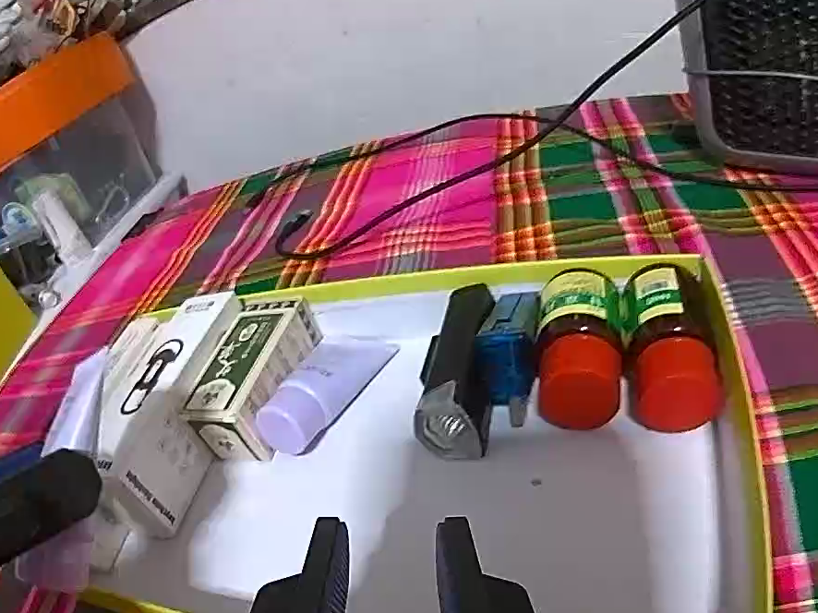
Query: Plotting raw top-origin pixel (x, y) centers on a standard y-up chart, which point sits nearer the chart's bottom, the lilac Laneige tube or the grey fan heater?
Result: The grey fan heater.
Query: Turn the image a quarter turn counterclockwise. Which of the grey fan heater or the black flashlight would then be further right?
Result: The black flashlight.
Query: Reading the image from left to right, which do you come to first, the lilac Laneige tube or the grey fan heater?
Result: The lilac Laneige tube.
Query: To give the black flashlight more sideways clearance from the lilac Laneige tube, which way should the black flashlight be slid in the image, left or right?
Result: Right.
Query: Which way should a wrist camera swing, left or right, to re-center its view from the grey fan heater to the black flashlight?
Result: Left.
